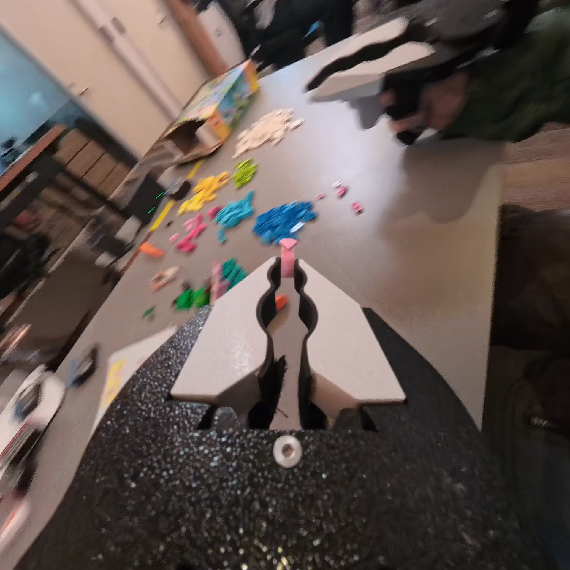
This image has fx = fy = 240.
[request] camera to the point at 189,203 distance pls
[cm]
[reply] 50.7
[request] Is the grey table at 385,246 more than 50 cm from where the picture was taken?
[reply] nope
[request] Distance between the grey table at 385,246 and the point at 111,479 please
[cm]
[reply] 25.7
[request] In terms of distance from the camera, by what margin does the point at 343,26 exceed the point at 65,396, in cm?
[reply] 120.7
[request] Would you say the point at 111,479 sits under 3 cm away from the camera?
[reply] nope
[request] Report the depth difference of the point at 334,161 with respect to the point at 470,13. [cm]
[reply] 16.7
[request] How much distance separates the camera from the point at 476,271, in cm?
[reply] 19.9
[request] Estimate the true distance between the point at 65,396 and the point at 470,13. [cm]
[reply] 65.8
